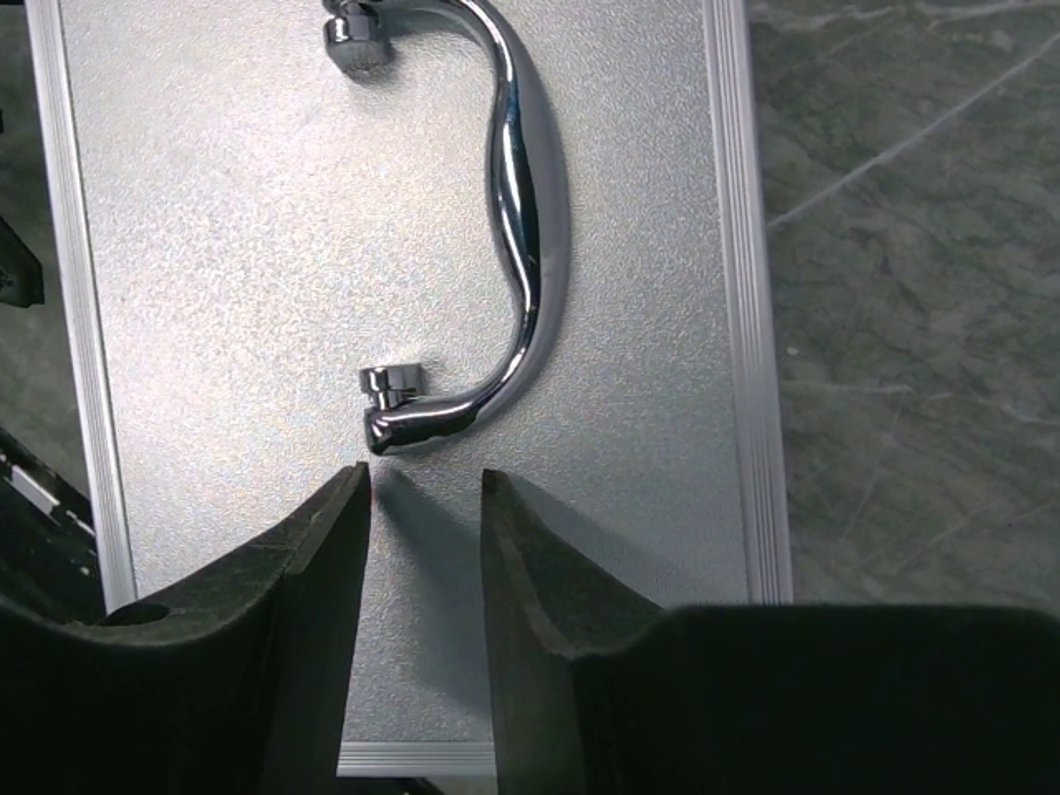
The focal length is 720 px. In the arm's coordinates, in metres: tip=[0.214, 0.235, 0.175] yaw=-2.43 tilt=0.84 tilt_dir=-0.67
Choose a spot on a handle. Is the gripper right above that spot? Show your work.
Handle: pixel (514, 217)
Spot straight below the gripper: (427, 479)
Offset right in the image ≈ 0.019 m
Offset up in the image ≈ 0.054 m
Image right, in the arm's axes = (cos(yaw), sin(yaw)) = (cos(-2.43), sin(-2.43)) = (-0.757, -0.653)
Image up, in the arm's axes = (-sin(yaw), cos(yaw)) = (0.653, -0.757)
Move = offset right × image right + offset up × image up = 0.019 × (-0.757, -0.653) + 0.054 × (0.653, -0.757) = (0.021, -0.053) m
Target = tip + move = (0.214, 0.235) + (0.021, -0.053) = (0.235, 0.182) m
Length of the move = √(0.021² + (-0.053)²) = 0.057 m
Lined up (within 0.02 m)? 0.057 ≥ 0.02, so no
